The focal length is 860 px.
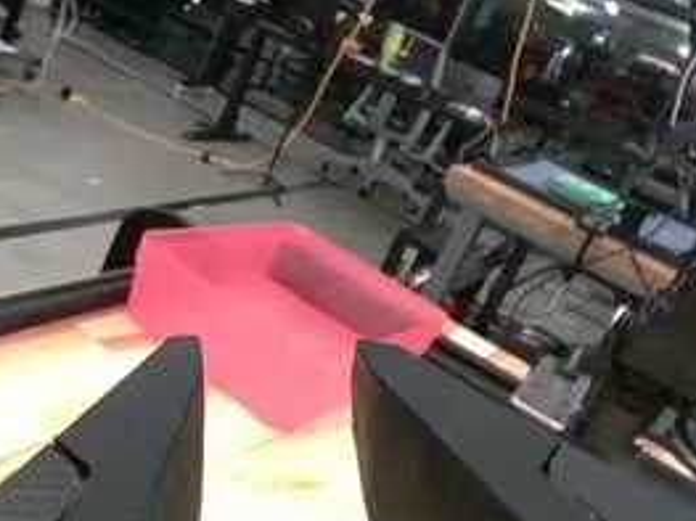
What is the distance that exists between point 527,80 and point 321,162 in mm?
1294

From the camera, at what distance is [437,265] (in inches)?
92.14

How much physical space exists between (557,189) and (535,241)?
0.969 ft

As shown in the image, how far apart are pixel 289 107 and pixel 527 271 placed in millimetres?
2062

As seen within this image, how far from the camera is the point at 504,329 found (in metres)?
3.16

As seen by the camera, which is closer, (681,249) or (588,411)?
(588,411)

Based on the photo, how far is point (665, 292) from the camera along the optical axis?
2.415 ft

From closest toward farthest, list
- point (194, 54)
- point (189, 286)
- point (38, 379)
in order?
point (38, 379), point (189, 286), point (194, 54)

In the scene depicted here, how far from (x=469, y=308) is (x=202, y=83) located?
2550 mm

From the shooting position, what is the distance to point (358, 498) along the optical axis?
0.58 metres

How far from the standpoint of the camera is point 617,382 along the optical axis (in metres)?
0.79

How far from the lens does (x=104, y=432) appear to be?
0.07 meters

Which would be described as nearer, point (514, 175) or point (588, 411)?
point (588, 411)

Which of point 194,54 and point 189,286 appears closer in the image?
point 189,286

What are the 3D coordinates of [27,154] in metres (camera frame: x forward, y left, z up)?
(3.310, 1.298, 0.429)

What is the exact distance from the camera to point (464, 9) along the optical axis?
430.8 cm

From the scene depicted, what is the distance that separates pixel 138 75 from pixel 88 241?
2522 mm

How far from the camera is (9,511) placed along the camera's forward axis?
0.199 ft

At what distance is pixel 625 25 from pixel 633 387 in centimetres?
373.0

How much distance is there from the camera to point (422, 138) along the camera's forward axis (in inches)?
180.87

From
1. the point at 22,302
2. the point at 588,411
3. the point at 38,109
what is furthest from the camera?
the point at 38,109

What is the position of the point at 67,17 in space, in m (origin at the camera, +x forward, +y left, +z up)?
(5.007, 1.718, 1.497)

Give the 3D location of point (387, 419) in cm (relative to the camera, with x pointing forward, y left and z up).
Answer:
(9.1, -0.4, -1.6)
